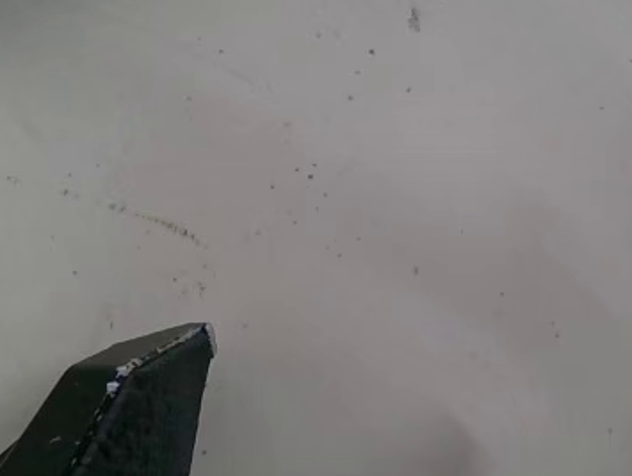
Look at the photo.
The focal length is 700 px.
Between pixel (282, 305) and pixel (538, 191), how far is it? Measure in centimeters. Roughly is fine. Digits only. 7
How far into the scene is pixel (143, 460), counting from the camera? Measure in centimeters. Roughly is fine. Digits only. 8
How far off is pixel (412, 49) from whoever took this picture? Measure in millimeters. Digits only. 159
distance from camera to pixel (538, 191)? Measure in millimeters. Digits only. 155
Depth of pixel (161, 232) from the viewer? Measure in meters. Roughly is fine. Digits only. 0.12
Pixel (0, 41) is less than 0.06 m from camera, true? Nope
